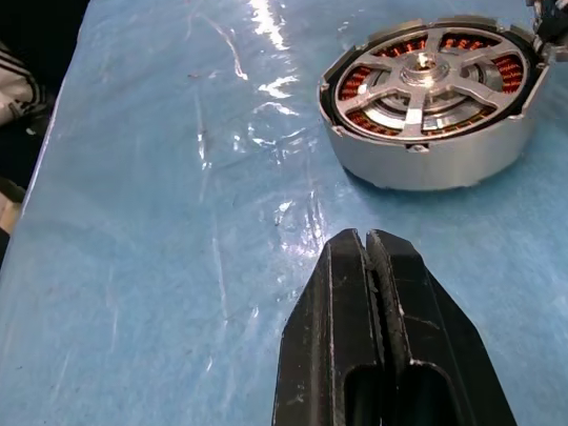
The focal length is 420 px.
Give your best guess for how wide the round metal housing at pixel (423, 105) is. I need it in millimeters. Leave out the unit. Answer: 83
